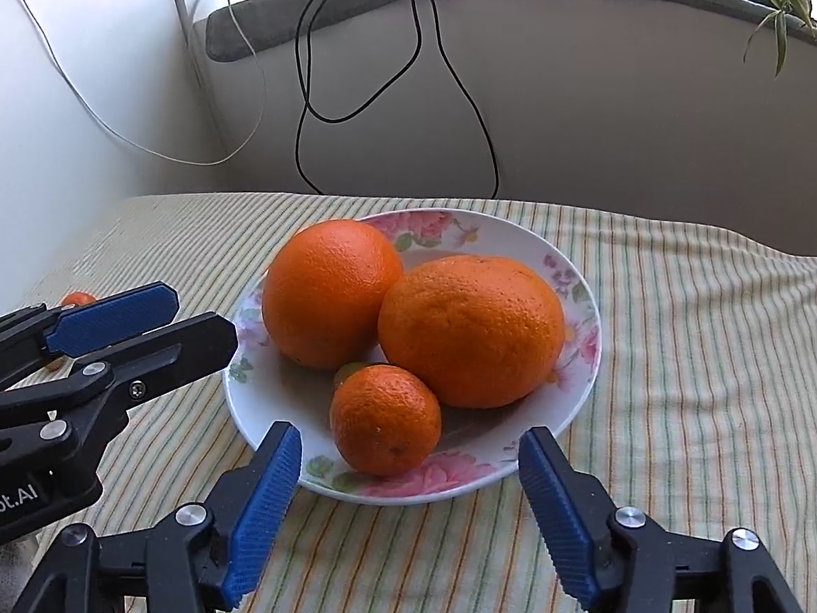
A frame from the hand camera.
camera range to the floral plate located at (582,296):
18.7 centimetres.
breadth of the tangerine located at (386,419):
3.8 centimetres.
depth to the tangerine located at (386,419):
13.1 centimetres.
